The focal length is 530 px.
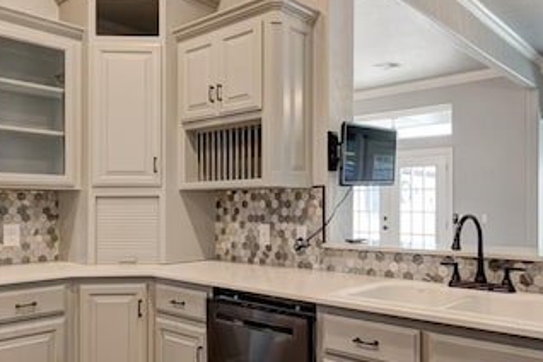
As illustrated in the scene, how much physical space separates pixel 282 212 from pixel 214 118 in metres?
0.64

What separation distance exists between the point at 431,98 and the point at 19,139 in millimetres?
5288

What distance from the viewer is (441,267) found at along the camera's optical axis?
2312mm

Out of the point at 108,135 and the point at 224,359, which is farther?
the point at 108,135

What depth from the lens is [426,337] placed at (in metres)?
1.72

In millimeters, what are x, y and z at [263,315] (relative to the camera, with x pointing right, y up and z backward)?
(-30, -557, -2192)

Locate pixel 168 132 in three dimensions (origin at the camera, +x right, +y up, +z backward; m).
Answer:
(-0.59, 0.28, -3.11)

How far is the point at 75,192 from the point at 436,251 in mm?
2075

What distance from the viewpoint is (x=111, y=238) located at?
10.1 feet

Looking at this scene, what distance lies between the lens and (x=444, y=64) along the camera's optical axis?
6.17m

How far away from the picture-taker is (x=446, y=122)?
22.9 ft

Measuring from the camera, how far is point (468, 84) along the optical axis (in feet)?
21.4

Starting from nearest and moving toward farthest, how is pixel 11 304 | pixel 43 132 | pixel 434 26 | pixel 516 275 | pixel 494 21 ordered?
1. pixel 516 275
2. pixel 11 304
3. pixel 43 132
4. pixel 434 26
5. pixel 494 21

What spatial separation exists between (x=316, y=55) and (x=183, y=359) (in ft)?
5.55

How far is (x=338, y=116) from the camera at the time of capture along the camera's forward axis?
9.36 ft

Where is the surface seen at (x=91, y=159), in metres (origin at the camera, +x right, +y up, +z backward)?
(-1.02, 0.12, -3.09)

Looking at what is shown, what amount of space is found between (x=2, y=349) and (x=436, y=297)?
6.40 feet

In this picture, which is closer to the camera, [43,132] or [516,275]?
[516,275]

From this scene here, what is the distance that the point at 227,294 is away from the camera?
2.38m

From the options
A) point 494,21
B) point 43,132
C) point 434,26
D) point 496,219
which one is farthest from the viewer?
point 496,219

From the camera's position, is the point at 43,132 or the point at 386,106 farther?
the point at 386,106

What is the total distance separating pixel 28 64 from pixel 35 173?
60 cm

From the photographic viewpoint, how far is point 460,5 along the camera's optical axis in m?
4.27
